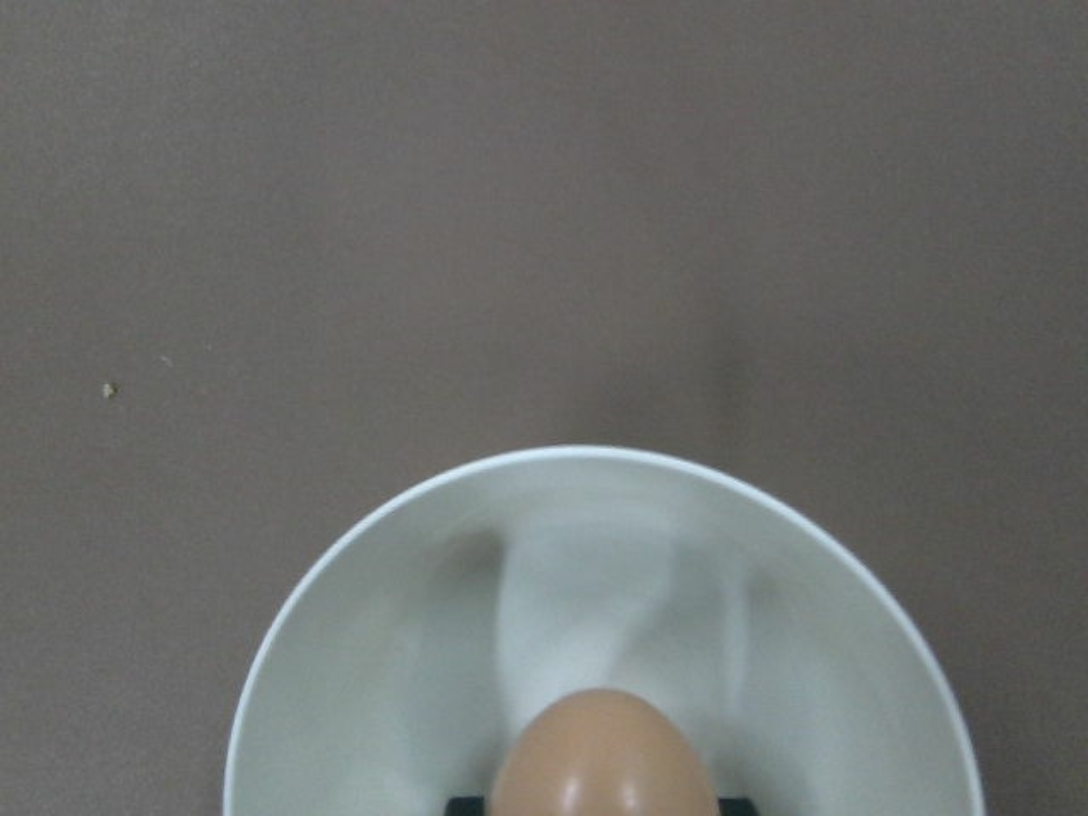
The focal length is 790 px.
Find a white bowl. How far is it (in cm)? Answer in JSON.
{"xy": [531, 577], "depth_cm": 17.1}
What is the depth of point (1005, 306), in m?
0.163
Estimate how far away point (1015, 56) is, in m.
0.164
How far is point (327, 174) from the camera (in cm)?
18.3
